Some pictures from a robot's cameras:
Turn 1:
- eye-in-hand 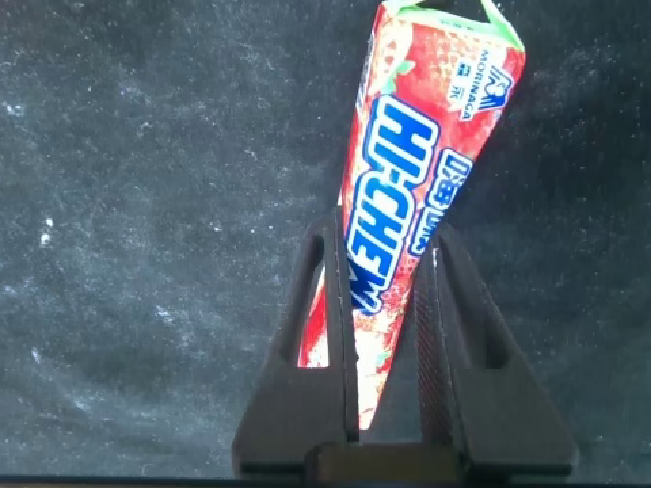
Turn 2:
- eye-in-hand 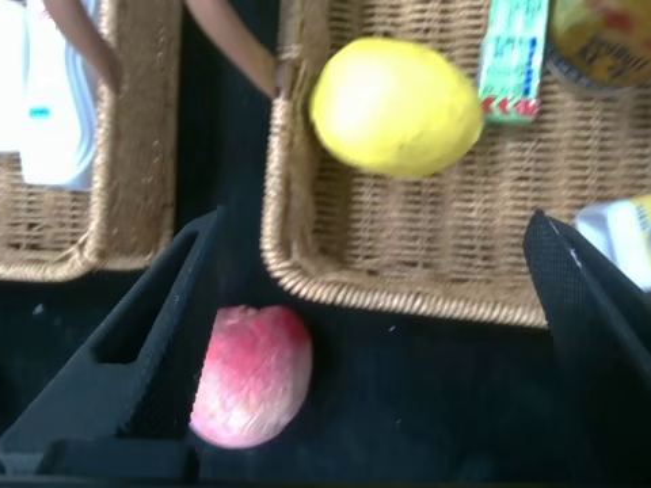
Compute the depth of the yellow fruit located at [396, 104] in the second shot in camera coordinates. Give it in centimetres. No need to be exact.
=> Approximately 19 cm
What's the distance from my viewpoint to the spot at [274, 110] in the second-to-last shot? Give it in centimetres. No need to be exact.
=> Approximately 10 cm
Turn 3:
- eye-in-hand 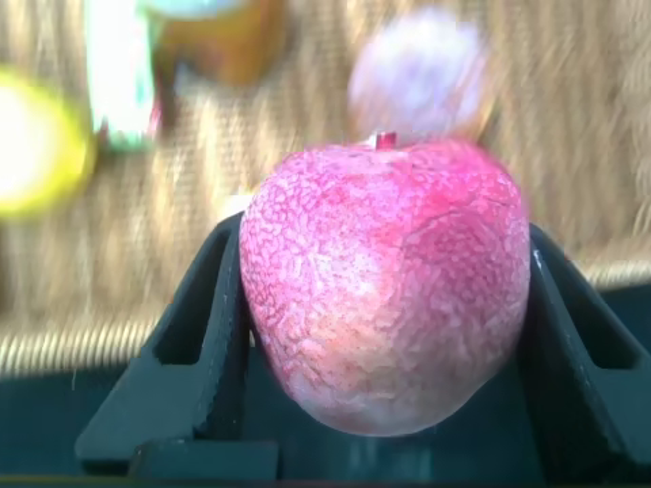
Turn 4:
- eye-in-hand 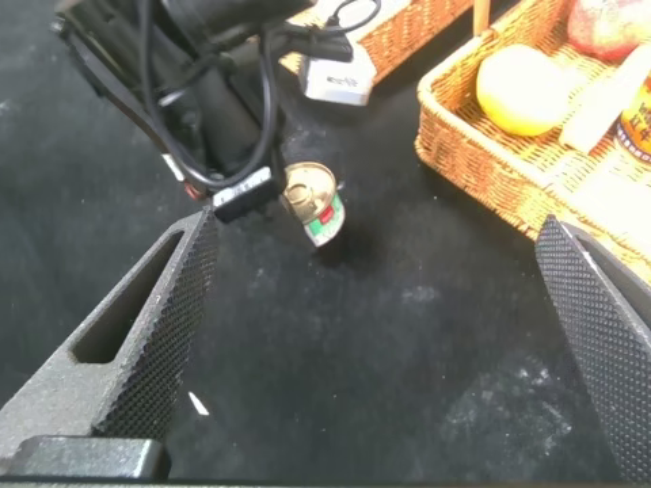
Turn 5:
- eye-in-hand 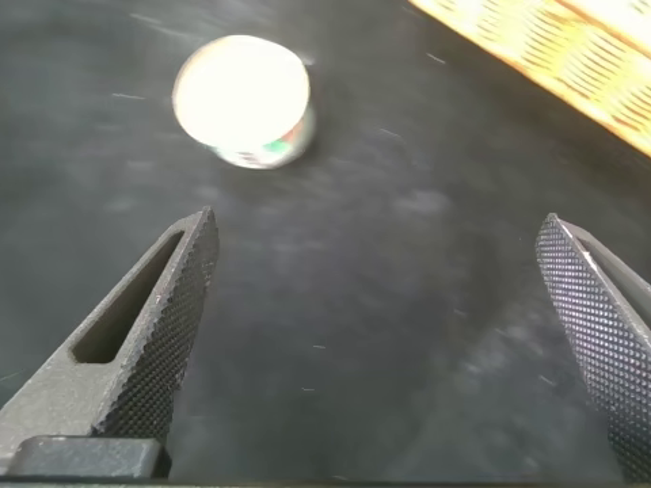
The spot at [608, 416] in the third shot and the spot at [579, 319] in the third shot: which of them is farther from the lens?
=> The spot at [579, 319] in the third shot
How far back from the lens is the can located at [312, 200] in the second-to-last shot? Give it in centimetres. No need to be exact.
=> Approximately 32 cm
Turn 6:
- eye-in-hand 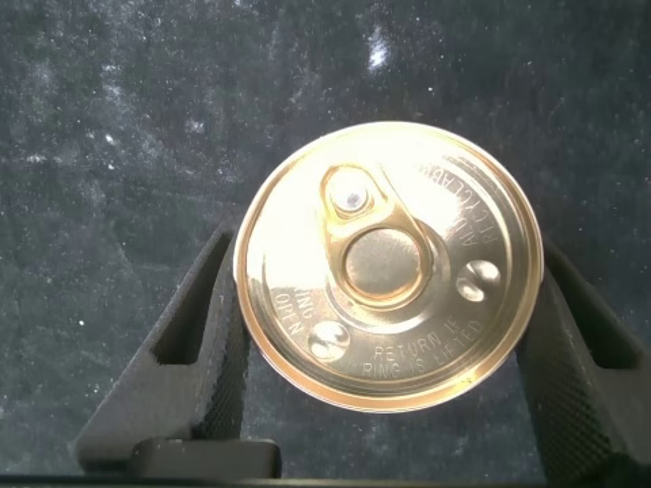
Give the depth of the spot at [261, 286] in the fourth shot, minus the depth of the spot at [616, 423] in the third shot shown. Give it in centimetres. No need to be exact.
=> 29 cm
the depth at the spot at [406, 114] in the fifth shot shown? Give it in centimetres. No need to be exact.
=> Approximately 26 cm
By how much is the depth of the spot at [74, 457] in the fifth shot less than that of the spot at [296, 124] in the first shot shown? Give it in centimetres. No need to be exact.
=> 4 cm
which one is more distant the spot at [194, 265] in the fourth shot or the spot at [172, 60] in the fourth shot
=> The spot at [172, 60] in the fourth shot
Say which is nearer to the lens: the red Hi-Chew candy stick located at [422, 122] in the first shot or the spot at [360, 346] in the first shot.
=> The red Hi-Chew candy stick located at [422, 122] in the first shot
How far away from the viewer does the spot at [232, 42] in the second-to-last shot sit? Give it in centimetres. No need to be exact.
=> Approximately 25 cm
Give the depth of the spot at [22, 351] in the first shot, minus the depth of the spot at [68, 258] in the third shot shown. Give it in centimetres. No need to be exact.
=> -7 cm
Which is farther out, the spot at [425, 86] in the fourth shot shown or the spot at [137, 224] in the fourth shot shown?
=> The spot at [137, 224] in the fourth shot shown
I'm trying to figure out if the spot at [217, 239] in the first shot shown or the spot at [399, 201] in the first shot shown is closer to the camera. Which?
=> The spot at [399, 201] in the first shot shown
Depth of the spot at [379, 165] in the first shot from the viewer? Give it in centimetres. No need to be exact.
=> Approximately 10 cm
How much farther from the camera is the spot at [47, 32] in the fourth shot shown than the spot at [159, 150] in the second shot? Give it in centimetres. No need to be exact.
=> 32 cm
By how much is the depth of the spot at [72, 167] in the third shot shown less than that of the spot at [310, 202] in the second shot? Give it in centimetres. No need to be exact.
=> 3 cm
